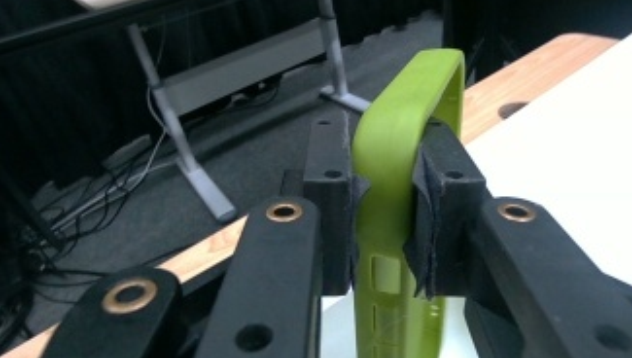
Question: Point to a green phone case, then give the depth in metres. Write "N/A" for anything that's not in the picture.
Answer: column 401, row 156, 0.095 m

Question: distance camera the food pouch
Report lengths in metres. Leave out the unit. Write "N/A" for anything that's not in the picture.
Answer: N/A

